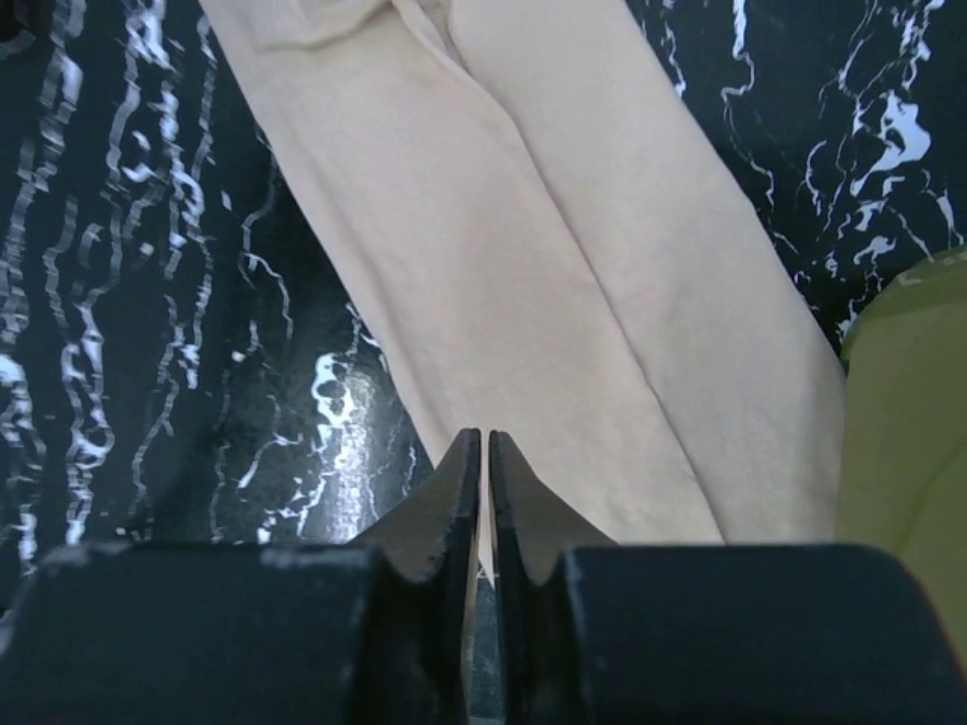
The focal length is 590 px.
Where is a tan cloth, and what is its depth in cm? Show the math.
Location: (414, 177)
Edge pixels: (381, 339), (717, 163)
Apparent span = √((717 - 381)² + (339 - 163)²) = 379 px
Real span ≈ 21.2 cm
Distance = focal length · real span / apparent span = 590 · 21.2 / 379 = 33.0 cm
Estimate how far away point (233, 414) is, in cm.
35.5
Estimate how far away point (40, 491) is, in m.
0.37
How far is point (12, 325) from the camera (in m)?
0.37
